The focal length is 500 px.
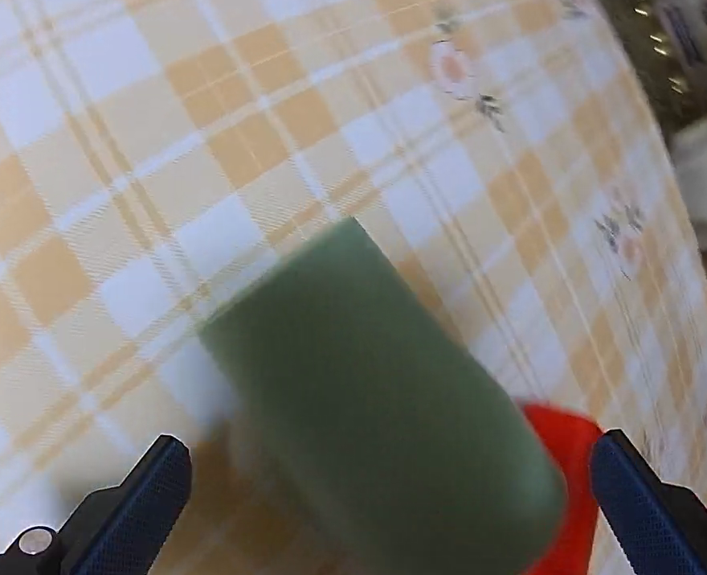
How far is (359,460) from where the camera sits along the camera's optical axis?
116 mm

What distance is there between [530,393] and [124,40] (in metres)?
0.232

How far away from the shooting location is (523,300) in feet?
0.755

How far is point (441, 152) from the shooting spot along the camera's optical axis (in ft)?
0.683

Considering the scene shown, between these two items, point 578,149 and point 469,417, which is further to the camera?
point 578,149

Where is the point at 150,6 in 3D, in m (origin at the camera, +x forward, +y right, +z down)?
(0.143, -0.073, -0.098)

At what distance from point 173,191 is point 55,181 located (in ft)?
0.128

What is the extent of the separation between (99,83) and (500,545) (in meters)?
0.180

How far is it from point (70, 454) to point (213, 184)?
0.096m

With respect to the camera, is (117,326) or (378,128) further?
(378,128)

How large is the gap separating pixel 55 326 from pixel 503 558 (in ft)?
0.458

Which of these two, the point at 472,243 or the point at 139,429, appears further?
the point at 472,243

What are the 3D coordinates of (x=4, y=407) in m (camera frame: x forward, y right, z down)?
(0.114, -0.102, 0.034)

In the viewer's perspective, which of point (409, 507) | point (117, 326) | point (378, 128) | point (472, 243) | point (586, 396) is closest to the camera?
point (409, 507)

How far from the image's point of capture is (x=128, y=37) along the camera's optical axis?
0.139 metres

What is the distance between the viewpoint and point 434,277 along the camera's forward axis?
0.200 m

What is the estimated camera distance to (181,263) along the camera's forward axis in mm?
147

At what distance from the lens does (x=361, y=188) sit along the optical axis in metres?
0.184

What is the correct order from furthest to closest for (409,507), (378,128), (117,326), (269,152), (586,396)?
(586,396) > (378,128) > (269,152) > (117,326) > (409,507)

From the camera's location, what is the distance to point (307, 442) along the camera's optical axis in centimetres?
12.0

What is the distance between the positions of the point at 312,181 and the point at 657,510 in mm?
147

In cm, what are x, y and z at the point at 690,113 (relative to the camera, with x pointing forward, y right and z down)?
(47.6, 40.9, -21.7)

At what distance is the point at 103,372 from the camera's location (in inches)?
5.17
